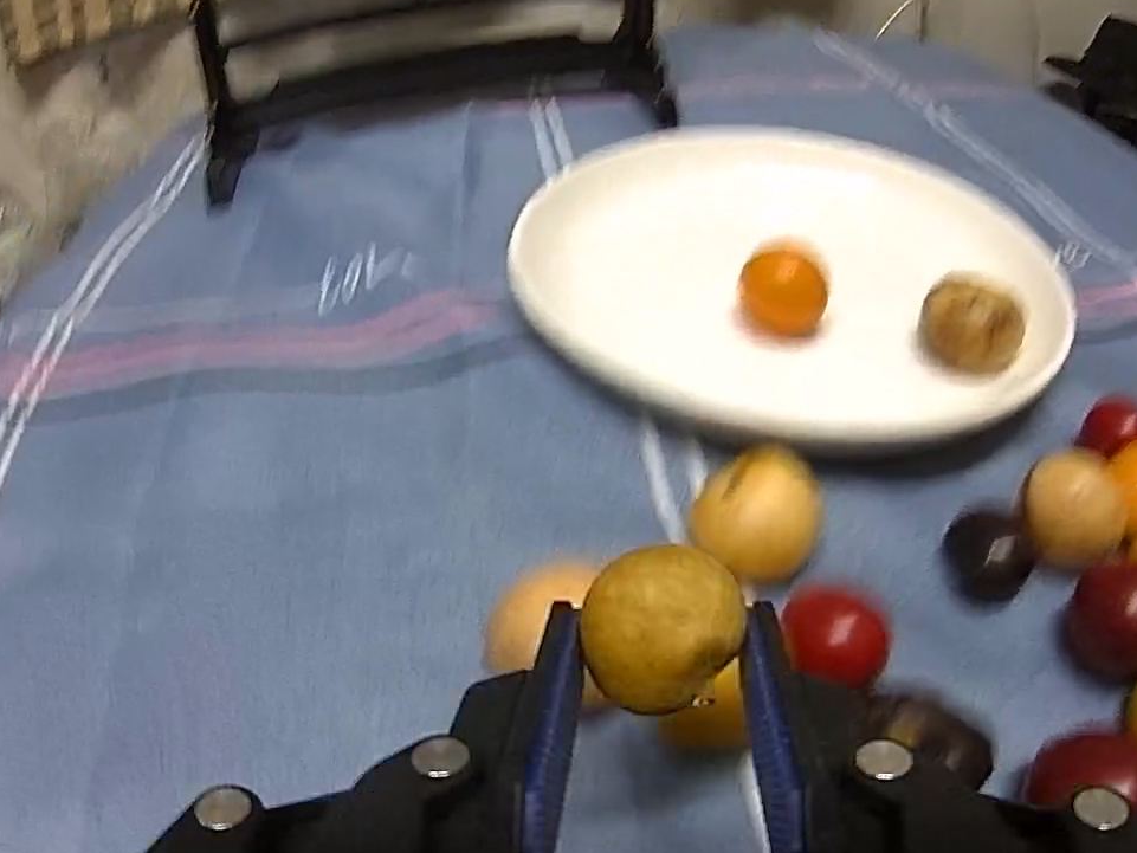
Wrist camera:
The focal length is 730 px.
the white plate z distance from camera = 0.347 m
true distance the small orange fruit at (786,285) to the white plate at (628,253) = 0.095 m
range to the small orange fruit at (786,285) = 0.284 m
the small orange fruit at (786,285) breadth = 0.036 m
